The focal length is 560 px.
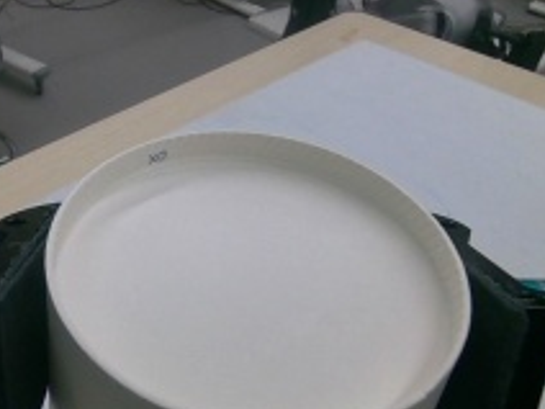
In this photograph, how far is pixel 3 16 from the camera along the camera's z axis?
2023mm

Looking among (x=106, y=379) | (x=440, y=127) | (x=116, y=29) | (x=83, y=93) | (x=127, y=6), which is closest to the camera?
(x=106, y=379)

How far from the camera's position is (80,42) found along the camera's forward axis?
6.376ft

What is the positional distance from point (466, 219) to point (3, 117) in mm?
1465

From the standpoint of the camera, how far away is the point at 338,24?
26.92 inches

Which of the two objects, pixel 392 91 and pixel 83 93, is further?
pixel 83 93

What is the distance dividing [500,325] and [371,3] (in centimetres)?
230.1

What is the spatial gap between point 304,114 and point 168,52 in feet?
5.254

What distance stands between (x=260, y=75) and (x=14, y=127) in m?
1.188

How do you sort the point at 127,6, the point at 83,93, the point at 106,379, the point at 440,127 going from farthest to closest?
the point at 127,6 → the point at 83,93 → the point at 440,127 → the point at 106,379

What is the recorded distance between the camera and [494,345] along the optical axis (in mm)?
85

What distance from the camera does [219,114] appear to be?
46.7 centimetres

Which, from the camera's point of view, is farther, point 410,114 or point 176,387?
point 410,114

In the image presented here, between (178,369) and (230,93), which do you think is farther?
(230,93)

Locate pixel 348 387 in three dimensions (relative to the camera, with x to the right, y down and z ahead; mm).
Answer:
(10, 24, 75)

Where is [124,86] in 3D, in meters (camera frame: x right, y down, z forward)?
(-0.474, -0.379, 1.757)

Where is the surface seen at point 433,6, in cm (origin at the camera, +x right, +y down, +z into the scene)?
(49.1, -61.9, 190.4)

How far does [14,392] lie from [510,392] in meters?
0.069

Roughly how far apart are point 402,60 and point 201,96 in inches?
8.33

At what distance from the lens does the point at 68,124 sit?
154.8 cm

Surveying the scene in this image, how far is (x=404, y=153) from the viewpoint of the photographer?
46.0cm

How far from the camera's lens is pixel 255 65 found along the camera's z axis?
0.580 meters

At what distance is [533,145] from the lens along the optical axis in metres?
0.499
